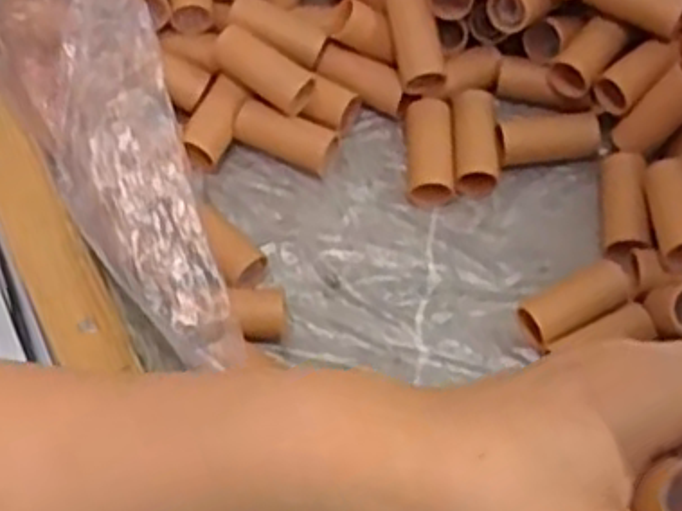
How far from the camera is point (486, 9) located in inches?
18.78

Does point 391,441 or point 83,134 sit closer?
point 391,441

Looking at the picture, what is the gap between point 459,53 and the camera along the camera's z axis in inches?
19.30

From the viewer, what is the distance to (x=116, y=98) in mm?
419

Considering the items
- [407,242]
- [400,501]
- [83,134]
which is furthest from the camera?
[407,242]

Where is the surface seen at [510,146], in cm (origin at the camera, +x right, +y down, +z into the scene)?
(7.7, -5.0, 46.9)

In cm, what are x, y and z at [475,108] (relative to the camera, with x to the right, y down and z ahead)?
(6.2, -6.7, 47.2)

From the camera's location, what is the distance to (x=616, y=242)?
0.44 meters

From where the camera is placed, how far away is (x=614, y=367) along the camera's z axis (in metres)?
0.30

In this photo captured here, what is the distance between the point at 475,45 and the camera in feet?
1.61

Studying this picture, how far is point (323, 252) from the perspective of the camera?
0.46m

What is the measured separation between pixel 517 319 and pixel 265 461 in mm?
158

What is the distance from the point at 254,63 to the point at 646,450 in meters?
0.26

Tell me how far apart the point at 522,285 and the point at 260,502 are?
0.18m

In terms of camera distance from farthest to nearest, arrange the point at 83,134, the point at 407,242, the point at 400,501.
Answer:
the point at 407,242 → the point at 83,134 → the point at 400,501

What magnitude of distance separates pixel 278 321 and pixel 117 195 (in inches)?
3.20

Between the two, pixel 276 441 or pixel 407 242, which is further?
pixel 407 242

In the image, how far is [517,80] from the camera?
0.49 meters

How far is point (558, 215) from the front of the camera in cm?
46.4

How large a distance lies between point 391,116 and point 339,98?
27 mm

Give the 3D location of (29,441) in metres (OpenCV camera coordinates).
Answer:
(-0.092, 0.055, 0.314)

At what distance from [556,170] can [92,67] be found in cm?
21.1
